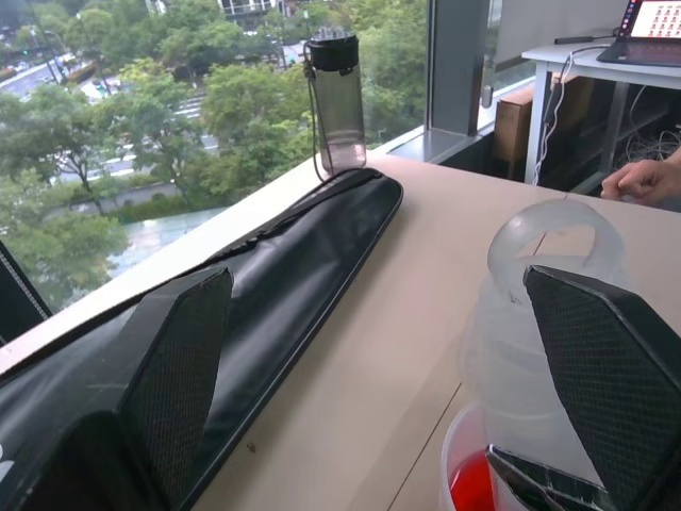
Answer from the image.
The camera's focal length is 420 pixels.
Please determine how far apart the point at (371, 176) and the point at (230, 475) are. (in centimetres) 38.6
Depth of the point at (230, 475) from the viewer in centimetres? 25.3
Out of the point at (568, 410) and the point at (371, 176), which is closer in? point at (568, 410)
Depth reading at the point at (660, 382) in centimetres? 6.2
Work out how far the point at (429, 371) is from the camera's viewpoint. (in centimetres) 30.6
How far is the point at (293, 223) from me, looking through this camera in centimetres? 44.1
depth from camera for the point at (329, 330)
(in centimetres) 33.7
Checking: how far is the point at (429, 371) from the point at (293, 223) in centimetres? 21.4
